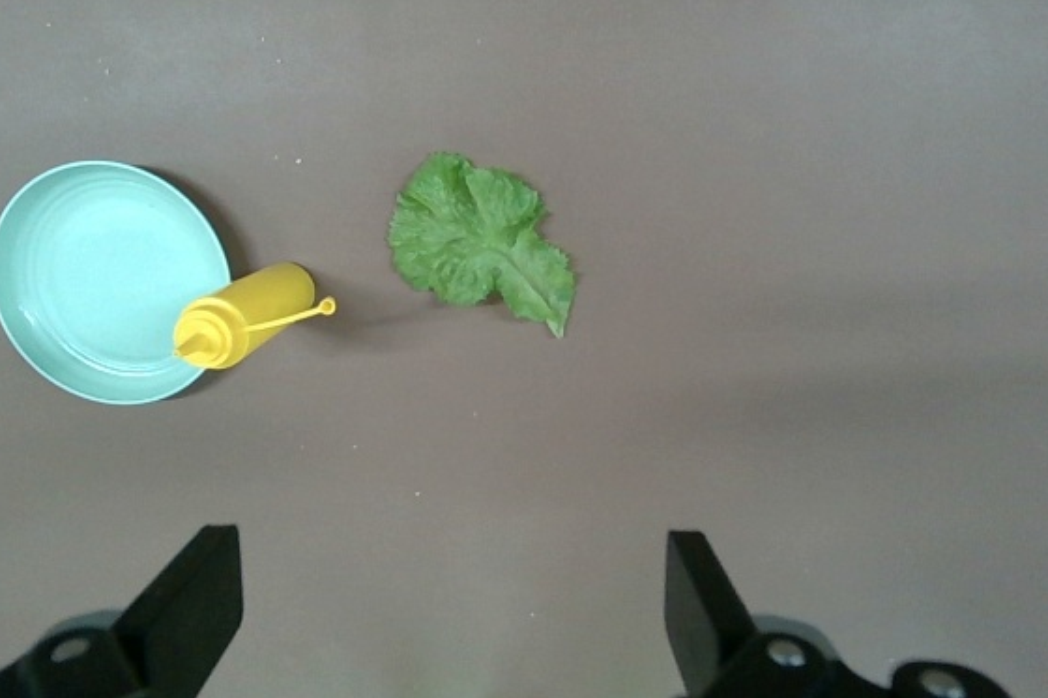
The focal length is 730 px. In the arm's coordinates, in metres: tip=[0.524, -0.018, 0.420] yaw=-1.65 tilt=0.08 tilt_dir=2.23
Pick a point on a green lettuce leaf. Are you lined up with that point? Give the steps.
Green lettuce leaf: pixel (463, 238)
Where the gripper would land: (519, 272)
Offset right in the image ≈ -0.044 m
Offset up in the image ≈ 0.027 m
Image right, in the arm's axes = (cos(yaw), sin(yaw)) = (cos(-1.65), sin(-1.65)) = (-0.079, -0.997)
Image up, in the arm's axes = (-sin(yaw), cos(yaw)) = (0.997, -0.079)
Move = offset right · image right + offset up · image up = -0.044 · (-0.079, -0.997) + 0.027 · (0.997, -0.079) = (0.030, 0.042) m
Goal = tip + move = (0.524, -0.018) + (0.030, 0.042) = (0.554, 0.024) m
Length of the move = √(0.030² + 0.042²) = 0.052 m
Lined up (within 0.02 m)? 0.052 ≥ 0.02, so no
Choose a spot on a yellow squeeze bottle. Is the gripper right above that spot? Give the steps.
Yellow squeeze bottle: pixel (223, 326)
Where the gripper would land: (519, 272)
Offset right in the image ≈ -0.177 m
Offset up in the image ≈ -0.010 m
Image right, in the arm's axes = (cos(yaw), sin(yaw)) = (cos(-1.65), sin(-1.65)) = (-0.079, -0.997)
Image up, in the arm's axes = (-sin(yaw), cos(yaw)) = (0.997, -0.079)
Move = offset right · image right + offset up · image up = -0.177 · (-0.079, -0.997) + (-0.010) · (0.997, -0.079) = (0.004, 0.177) m
Goal = tip + move = (0.524, -0.018) + (0.004, 0.177) = (0.528, 0.159) m
Length of the move = √(0.004² + 0.177²) = 0.177 m
Lined up (within 0.02 m)? 0.177 ≥ 0.02, so no
